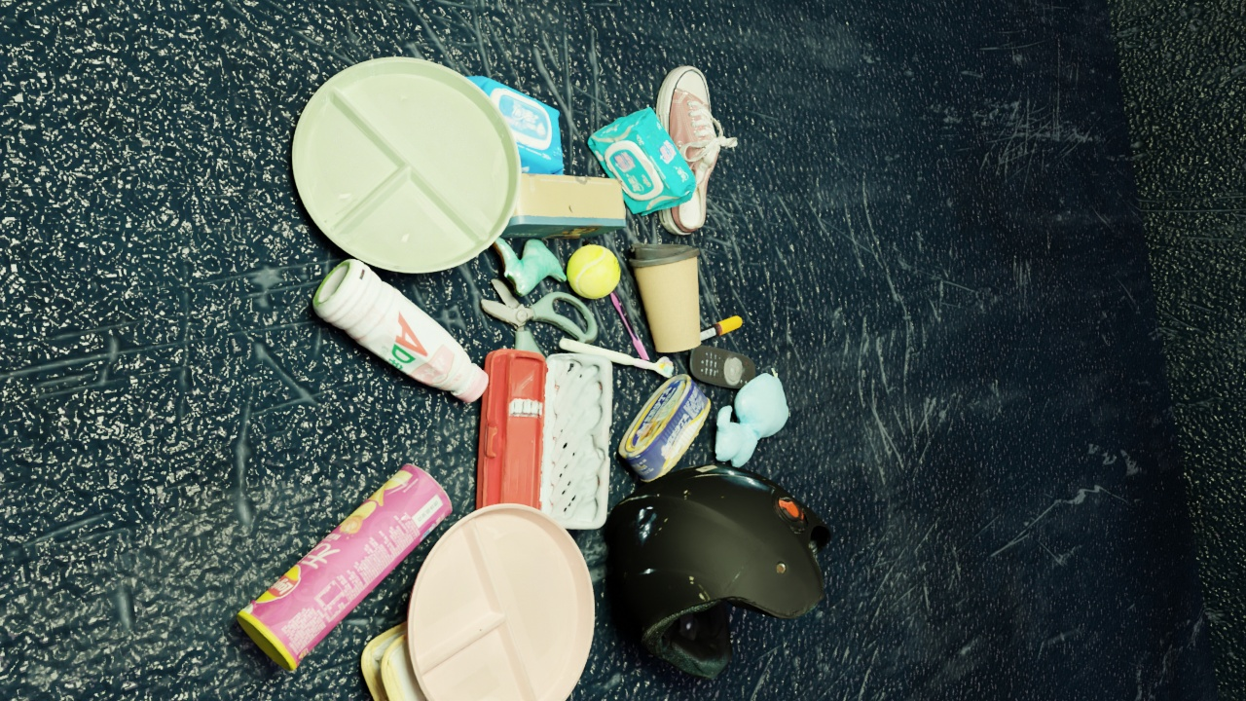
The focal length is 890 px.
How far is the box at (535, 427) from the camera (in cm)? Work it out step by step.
Edges: (568, 354), (568, 529)
Actual size across the view ≈ 19.9 cm
Apparent size = 529 − 354 = 175 px
Depth = focal length × actual size / apparent size = 890 × 19.9 / 175 = 101.2 cm
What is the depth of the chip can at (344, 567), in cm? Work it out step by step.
Edges: (431, 475), (259, 647)
Actual size across the view ≈ 23.3 cm
Apparent size = √((431 − 259)² + (647 − 475)²) = 243 px
Depth = focal length × actual size / apparent size = 890 × 23.3 / 243 = 85.3 cm
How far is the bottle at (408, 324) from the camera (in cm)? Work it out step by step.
Edges: (324, 277), (487, 386)
Actual size across the view ≈ 20.3 cm
Apparent size = √((487 − 324)² + (386 − 277)²) = 196 px
Depth = focal length × actual size / apparent size = 890 × 20.3 / 196 = 92.2 cm
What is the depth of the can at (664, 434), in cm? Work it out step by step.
Edges: (698, 385), (632, 469)
Actual size across the view ≈ 13.6 cm
Apparent size = √((698 − 632)² + (469 − 385)²) = 107 px
Depth = focal length × actual size / apparent size = 890 × 13.6 / 107 = 113.1 cm
